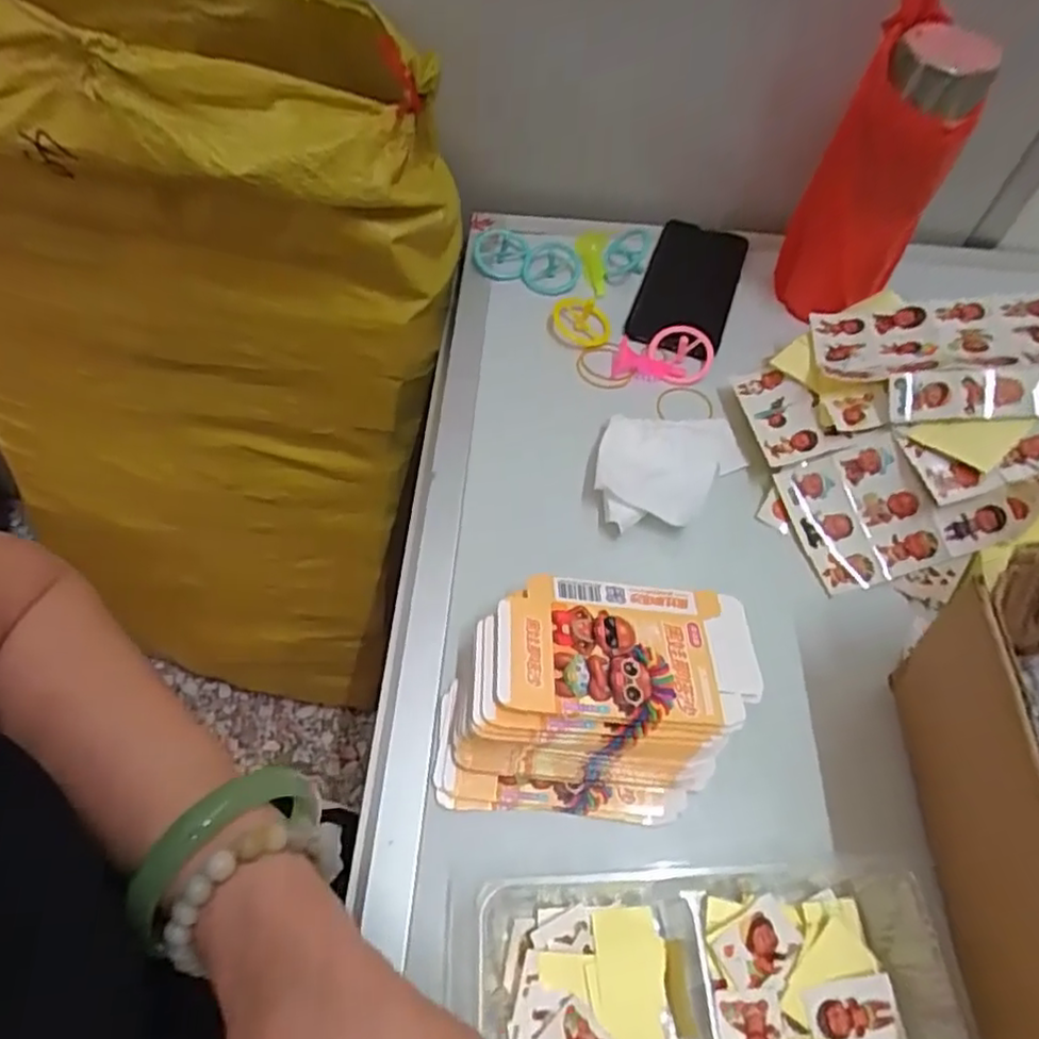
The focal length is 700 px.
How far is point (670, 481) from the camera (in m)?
0.476
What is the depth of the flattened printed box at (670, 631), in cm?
38.0
